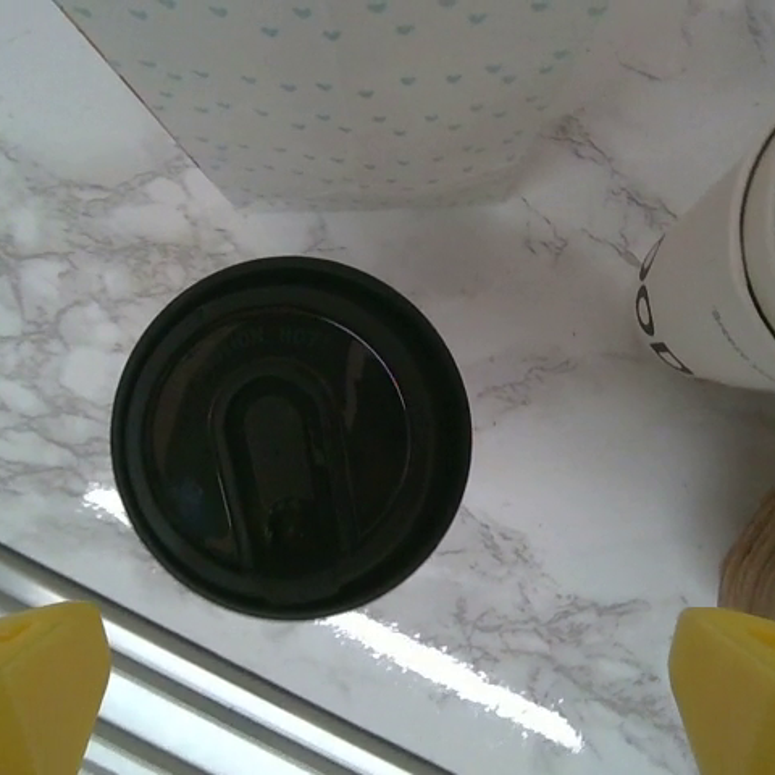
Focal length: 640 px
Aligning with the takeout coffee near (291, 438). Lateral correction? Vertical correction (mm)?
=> Needs 22 mm left and 1 mm up to point at the takeout coffee near (291, 438).
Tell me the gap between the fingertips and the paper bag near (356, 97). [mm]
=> 122 mm away.
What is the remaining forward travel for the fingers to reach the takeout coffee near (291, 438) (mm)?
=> About 56 mm.
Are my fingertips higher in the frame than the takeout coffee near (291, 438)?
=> No.
